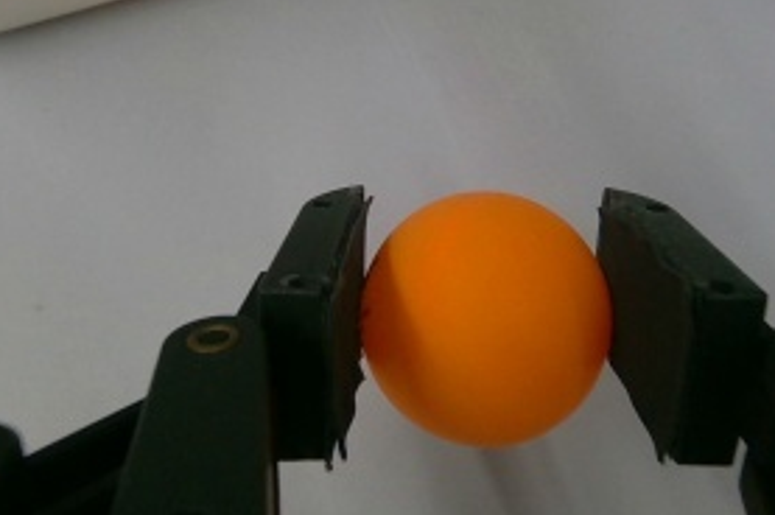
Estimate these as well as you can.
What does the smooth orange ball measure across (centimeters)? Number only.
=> 3.6
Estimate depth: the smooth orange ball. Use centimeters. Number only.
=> 8.1
